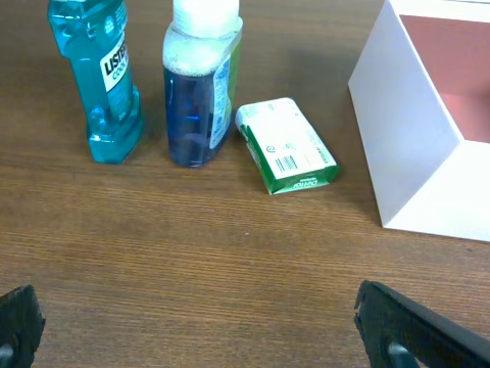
The separation between the fingertips and the white cap measures 0.17 m.
Getting the TCP in line with the teal mouthwash bottle takes 0.07 m to the left and 0.04 m up.
The sideways correction needed to align the end effector with the small green-and-white carton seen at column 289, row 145 is 0.07 m to the right.
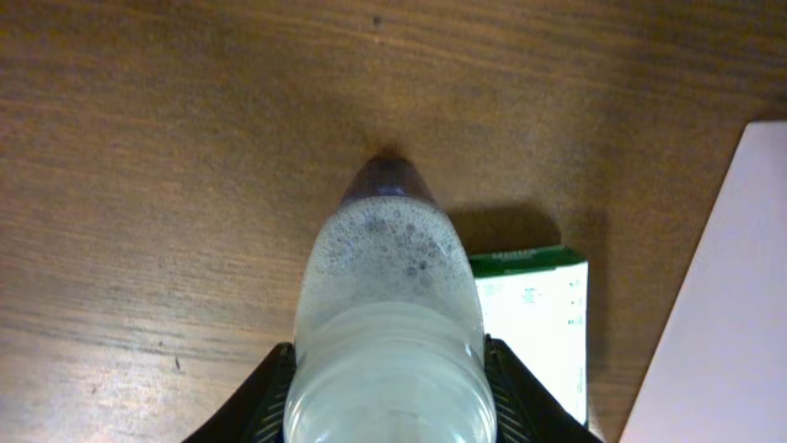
The separation between the fingertips and the carton seen at column 535, row 314 measures 0.10 m.
